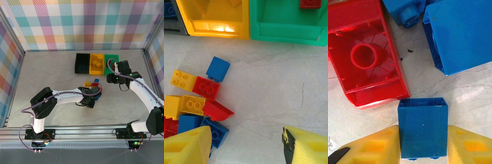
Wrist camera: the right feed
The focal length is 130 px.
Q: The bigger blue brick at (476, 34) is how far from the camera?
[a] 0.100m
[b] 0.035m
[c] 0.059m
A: [c]
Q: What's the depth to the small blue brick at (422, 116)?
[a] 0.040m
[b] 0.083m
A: [b]
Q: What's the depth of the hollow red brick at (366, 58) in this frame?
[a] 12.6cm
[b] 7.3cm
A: [b]
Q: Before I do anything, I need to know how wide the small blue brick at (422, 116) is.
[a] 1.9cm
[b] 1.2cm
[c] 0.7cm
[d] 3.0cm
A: [d]
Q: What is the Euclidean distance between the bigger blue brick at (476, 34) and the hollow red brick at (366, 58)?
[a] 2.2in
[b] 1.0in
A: [a]
